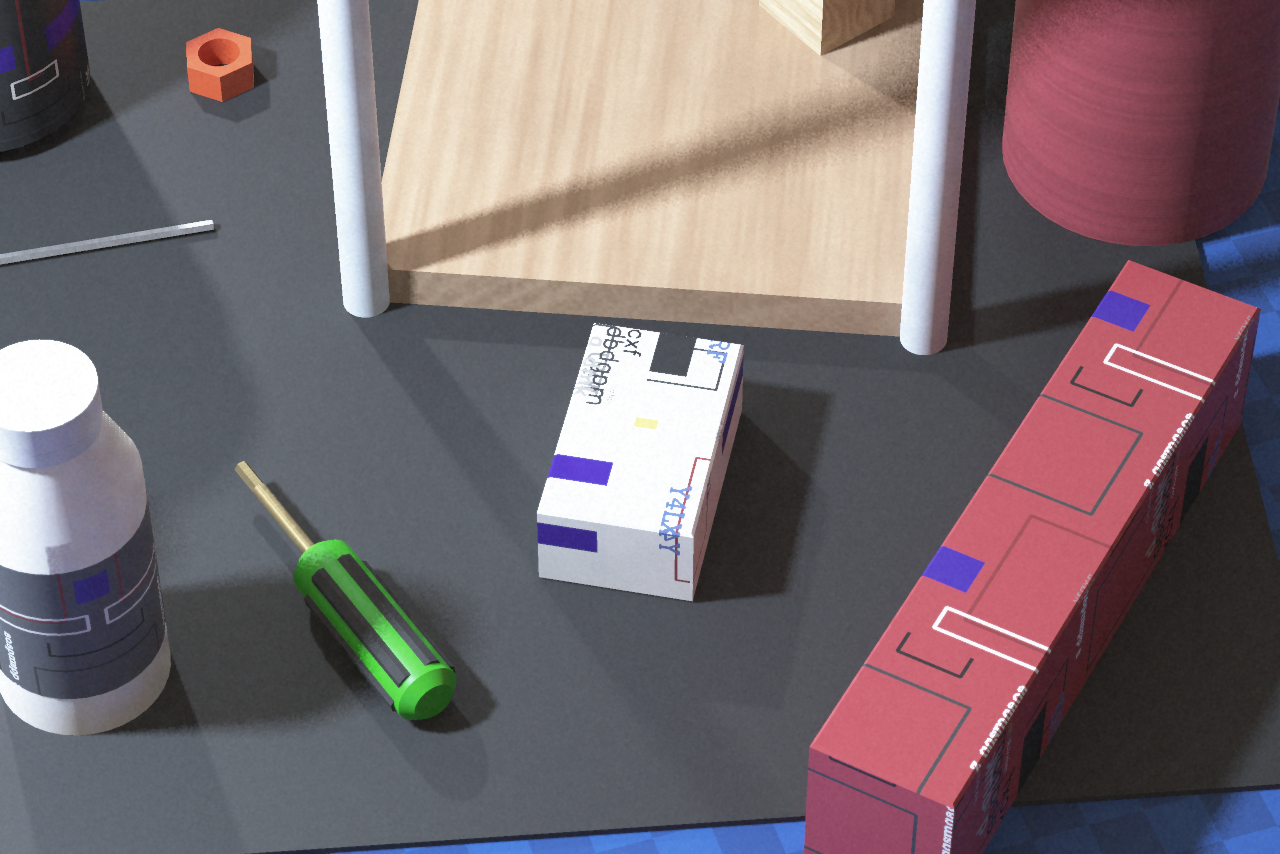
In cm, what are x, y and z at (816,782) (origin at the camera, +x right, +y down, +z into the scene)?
(4.3, 8.6, 90.2)

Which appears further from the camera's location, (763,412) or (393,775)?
(763,412)

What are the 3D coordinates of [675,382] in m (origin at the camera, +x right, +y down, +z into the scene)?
(0.010, -0.012, 1.000)

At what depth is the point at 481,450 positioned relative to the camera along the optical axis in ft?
3.348

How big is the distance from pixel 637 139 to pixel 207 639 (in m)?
0.210

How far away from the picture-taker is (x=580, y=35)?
1.116 meters

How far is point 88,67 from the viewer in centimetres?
111.0

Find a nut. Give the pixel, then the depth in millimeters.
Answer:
[220,53], 1124 millimeters

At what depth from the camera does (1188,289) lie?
3.270ft

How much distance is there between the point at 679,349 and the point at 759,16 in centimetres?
15.4

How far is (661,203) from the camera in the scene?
106.7cm

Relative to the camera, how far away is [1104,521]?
0.941 metres

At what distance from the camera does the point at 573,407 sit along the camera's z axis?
0.994 meters

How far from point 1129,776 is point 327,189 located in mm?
304

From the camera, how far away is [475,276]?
1.048m

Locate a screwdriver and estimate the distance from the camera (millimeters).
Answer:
[365,618], 957 millimeters

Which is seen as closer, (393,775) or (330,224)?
(393,775)

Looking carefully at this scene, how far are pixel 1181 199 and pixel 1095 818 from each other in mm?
208

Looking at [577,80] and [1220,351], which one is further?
[577,80]
